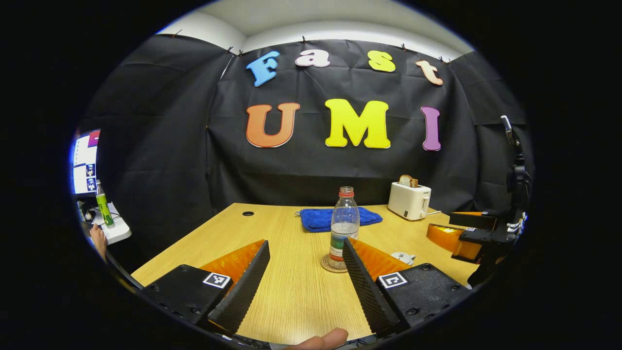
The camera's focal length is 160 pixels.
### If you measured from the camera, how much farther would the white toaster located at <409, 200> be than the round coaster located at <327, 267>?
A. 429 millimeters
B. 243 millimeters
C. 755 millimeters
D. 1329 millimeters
B

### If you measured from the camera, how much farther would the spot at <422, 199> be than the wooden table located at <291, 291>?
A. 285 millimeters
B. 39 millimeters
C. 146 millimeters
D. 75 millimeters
A

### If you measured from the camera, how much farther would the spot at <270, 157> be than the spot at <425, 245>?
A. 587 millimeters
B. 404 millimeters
B

